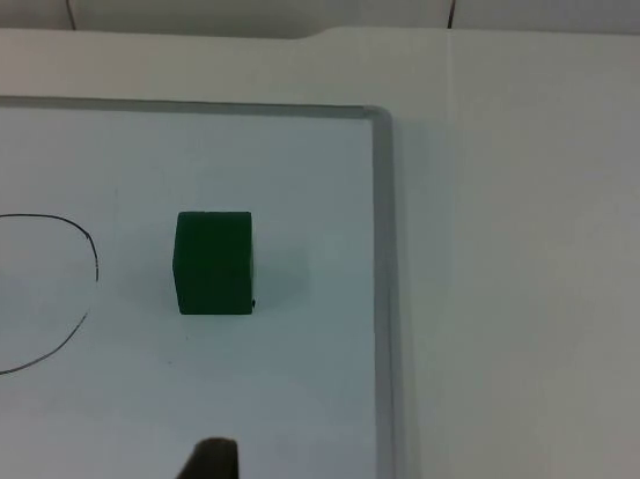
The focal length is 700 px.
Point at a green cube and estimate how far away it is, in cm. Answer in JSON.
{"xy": [212, 260], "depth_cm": 43.2}
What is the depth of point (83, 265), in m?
0.502
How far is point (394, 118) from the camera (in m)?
0.604
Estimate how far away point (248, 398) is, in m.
0.428
